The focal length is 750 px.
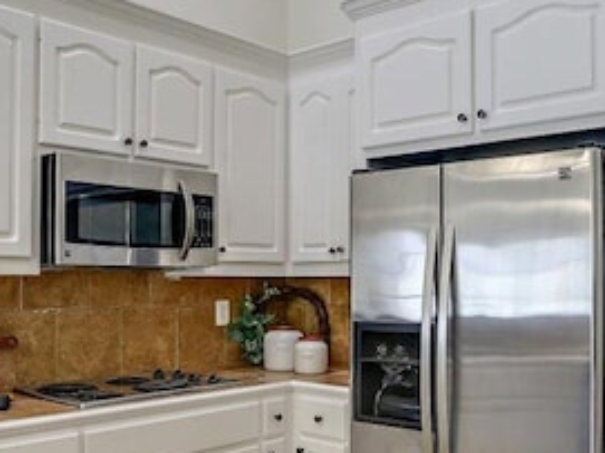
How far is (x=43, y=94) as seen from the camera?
2650 mm

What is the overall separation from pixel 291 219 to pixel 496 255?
1.34m

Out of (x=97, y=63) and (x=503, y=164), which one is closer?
(x=503, y=164)

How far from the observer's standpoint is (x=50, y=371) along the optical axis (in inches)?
114

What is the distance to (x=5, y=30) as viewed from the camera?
2573mm

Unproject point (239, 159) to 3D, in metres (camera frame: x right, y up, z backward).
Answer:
(-0.27, 0.28, -3.30)

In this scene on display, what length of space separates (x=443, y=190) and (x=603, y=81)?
1.89ft

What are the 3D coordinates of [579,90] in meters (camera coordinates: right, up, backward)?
(0.85, 0.41, -2.30)

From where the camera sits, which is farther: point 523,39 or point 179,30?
point 179,30

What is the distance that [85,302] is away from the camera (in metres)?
3.03

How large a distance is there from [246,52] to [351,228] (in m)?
1.09

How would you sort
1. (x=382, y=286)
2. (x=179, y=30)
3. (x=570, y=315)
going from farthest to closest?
1. (x=179, y=30)
2. (x=382, y=286)
3. (x=570, y=315)

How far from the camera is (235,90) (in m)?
3.31

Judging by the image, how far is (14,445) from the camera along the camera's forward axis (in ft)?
7.21

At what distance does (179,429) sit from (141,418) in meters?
0.17

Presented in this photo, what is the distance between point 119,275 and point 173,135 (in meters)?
0.63

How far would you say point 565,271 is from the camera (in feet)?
7.07

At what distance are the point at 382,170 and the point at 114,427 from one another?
4.17ft

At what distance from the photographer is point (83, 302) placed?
302cm

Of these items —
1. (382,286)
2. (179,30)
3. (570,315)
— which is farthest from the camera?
(179,30)

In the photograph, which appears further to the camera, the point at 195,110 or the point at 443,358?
the point at 195,110

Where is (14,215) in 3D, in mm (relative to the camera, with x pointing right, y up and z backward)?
(-961, 30, -2548)

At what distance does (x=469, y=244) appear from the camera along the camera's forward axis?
2352mm
